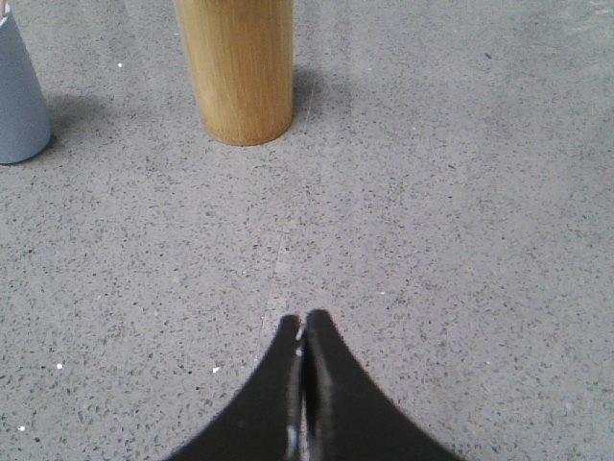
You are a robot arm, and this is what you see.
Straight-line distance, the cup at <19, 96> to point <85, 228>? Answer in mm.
Approx. 107 millimetres.
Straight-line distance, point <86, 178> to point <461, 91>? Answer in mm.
Approx. 335 millimetres.
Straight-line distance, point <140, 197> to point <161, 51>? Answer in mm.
Approx. 201 millimetres.
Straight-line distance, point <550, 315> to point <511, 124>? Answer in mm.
Approx. 188 millimetres.
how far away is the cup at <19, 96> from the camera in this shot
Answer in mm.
Approx. 340 millimetres.
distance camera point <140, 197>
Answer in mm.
Approx. 351 millimetres.
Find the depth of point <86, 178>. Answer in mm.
Approx. 364 millimetres.
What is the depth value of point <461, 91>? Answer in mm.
Approx. 444 millimetres.
